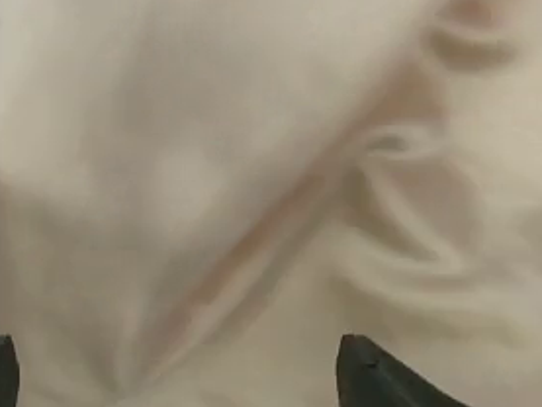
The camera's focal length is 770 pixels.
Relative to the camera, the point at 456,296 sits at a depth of 0.260 m.
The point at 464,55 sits 0.256 m from the camera.
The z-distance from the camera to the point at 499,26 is 0.253 m.
